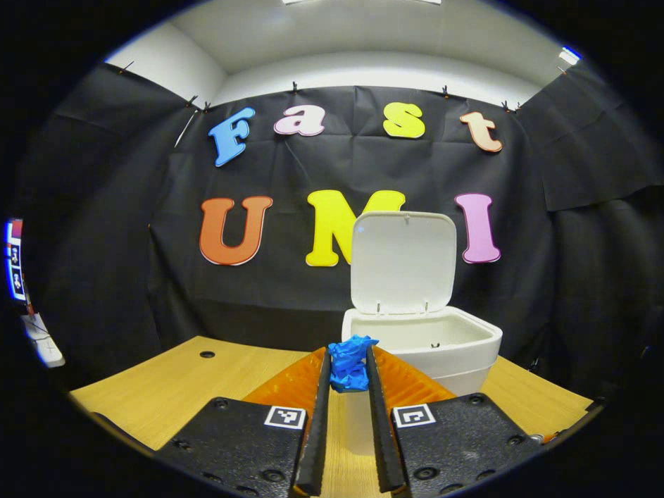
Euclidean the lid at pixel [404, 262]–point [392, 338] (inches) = 6.4
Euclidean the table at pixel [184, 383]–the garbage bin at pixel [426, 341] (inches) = 23.7
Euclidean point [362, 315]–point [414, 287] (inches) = 4.4
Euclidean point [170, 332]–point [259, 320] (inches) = 19.1
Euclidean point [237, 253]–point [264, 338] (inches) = 14.6
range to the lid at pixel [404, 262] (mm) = 385
